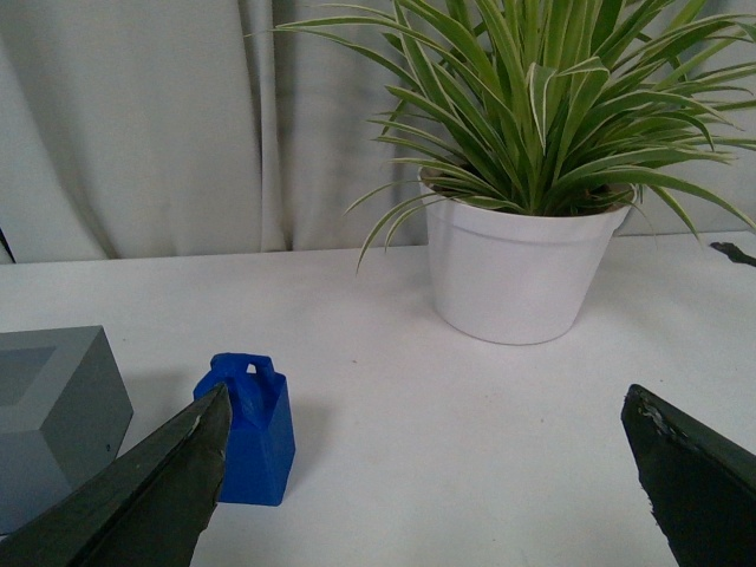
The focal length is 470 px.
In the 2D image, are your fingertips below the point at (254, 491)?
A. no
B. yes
A.
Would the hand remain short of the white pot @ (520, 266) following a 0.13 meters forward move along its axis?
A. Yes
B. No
A.
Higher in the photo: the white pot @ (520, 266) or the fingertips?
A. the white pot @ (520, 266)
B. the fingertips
A.
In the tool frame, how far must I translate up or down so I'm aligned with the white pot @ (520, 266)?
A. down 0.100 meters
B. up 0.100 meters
A.
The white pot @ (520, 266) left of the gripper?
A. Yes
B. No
B.
